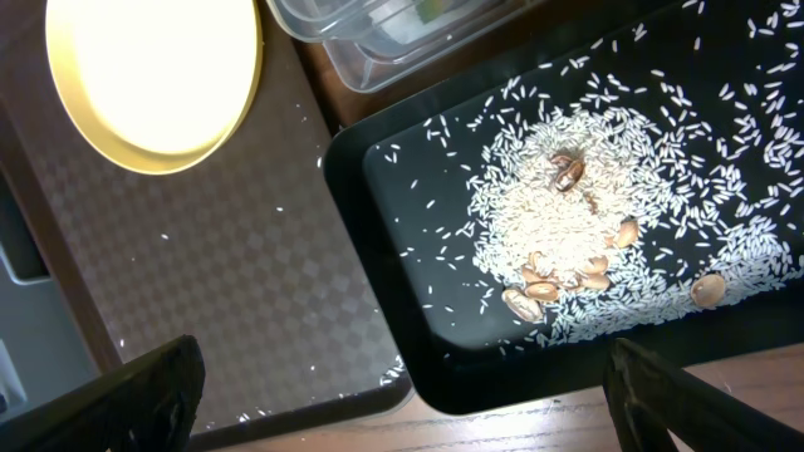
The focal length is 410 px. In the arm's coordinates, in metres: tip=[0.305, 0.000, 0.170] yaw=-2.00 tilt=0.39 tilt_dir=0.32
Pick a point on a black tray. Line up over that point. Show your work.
Black tray: at (479, 381)
Going straight down, the gripper lands at: (473, 238)
Gap right in the picture: about 0.008 m
Gap up in the picture: about -0.095 m
Picture right, in the arm's axes = (cos(yaw), sin(yaw)) = (cos(-2.00), sin(-2.00)) = (-0.416, -0.909)
Picture up, in the arm's axes = (-sin(yaw), cos(yaw)) = (0.909, -0.416)
Move = gap right * picture right + gap up * picture up = 0.008 * (-0.416, -0.909) + (-0.095) * (0.909, -0.416) = (-0.090, 0.032) m
Target = tip + move = (0.305, 0.000) + (-0.090, 0.032) = (0.215, 0.032) m
Distance to move = sqrt((-0.090)^2 + 0.032^2) = 0.096 m
Already lined up (within 0.02 m)? 0.096 >= 0.02, so no
